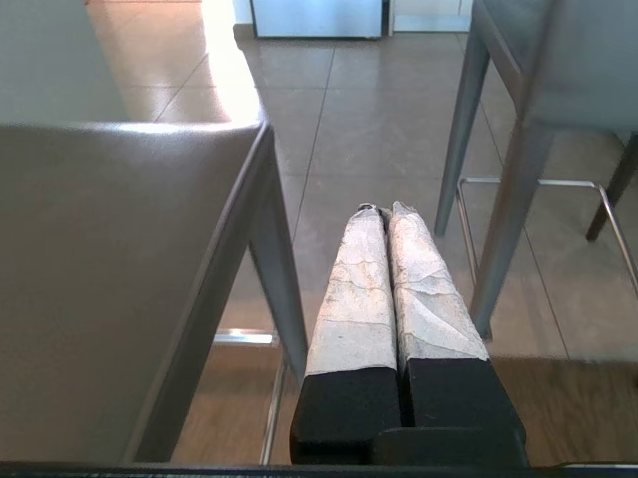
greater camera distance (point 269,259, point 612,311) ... point 612,311
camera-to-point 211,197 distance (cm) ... 34.2
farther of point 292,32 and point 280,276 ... point 292,32
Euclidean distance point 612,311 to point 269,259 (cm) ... 84.8
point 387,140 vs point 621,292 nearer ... point 621,292
